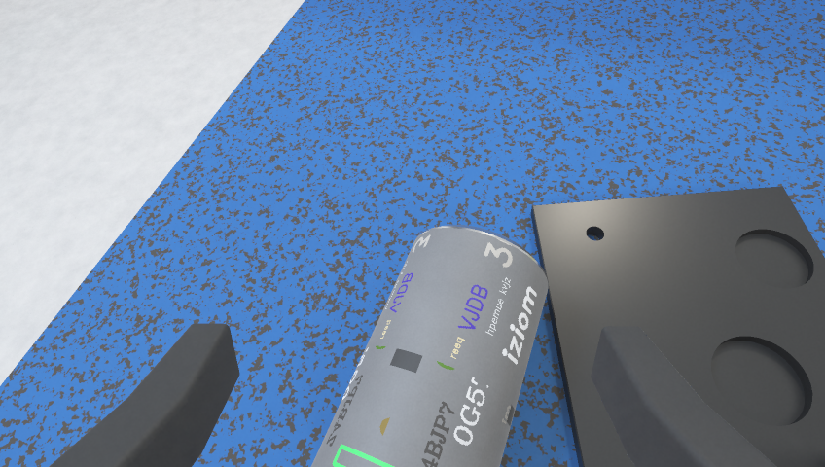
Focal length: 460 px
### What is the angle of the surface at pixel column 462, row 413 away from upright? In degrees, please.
about 60 degrees

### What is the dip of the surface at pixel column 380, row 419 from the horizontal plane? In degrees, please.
about 15 degrees

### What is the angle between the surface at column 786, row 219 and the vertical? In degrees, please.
about 90 degrees

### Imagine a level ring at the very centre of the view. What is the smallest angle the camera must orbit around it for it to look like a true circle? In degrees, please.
about 34 degrees

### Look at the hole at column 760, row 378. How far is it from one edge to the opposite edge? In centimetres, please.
about 3.9cm

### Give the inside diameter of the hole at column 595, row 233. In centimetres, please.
about 1.0cm

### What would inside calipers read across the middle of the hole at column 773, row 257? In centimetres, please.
about 3.4cm

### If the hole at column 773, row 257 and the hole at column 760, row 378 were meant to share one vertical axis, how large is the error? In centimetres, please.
about 6.6cm

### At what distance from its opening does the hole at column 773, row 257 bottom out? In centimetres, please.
about 0.4cm

